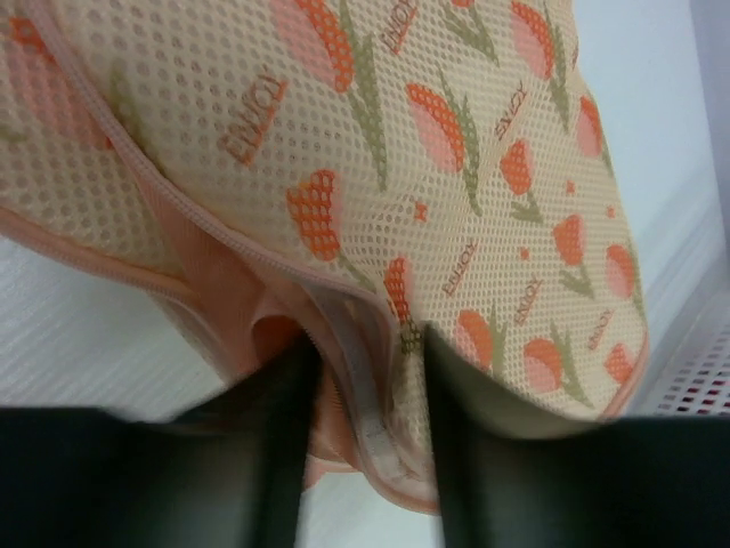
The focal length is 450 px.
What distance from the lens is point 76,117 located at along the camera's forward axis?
0.311 feet

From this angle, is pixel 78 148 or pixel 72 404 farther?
pixel 72 404

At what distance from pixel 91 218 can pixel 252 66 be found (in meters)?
0.05

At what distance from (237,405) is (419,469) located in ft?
0.24

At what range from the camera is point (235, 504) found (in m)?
0.06

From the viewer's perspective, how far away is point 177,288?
0.11m

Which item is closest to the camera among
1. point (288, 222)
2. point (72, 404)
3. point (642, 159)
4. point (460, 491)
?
point (460, 491)

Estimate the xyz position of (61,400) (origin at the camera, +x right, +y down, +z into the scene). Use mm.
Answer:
(-89, 36, 127)

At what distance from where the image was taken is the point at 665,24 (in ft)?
1.09

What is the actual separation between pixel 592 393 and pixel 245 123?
19.9cm

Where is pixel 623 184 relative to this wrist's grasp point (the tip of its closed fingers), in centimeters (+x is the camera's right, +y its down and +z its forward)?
(18.2, -8.4, 16.8)

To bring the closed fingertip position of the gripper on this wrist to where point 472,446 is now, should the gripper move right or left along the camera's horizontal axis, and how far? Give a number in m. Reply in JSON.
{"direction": "right", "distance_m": 0.018}

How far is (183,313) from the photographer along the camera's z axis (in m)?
0.12

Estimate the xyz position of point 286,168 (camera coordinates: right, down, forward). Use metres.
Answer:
(-0.019, -0.025, 0.102)

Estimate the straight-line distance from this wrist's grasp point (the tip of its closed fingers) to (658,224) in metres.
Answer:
0.32

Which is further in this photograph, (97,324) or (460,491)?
(97,324)

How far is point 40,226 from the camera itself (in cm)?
9.6

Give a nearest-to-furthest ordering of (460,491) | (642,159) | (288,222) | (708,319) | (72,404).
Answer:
1. (460,491)
2. (288,222)
3. (72,404)
4. (642,159)
5. (708,319)

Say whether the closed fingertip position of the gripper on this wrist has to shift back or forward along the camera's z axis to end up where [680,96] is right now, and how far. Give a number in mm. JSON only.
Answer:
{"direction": "forward", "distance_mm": 210}

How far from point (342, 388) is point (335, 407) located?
1.2 cm

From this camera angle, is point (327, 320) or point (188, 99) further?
point (327, 320)

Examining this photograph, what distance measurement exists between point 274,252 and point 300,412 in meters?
0.04

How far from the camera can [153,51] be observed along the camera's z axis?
8.5 cm

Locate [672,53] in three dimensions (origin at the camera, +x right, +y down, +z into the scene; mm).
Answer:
(234, -173, 343)

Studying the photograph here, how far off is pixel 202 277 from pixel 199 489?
0.214ft

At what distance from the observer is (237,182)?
0.10m

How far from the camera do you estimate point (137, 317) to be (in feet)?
0.44
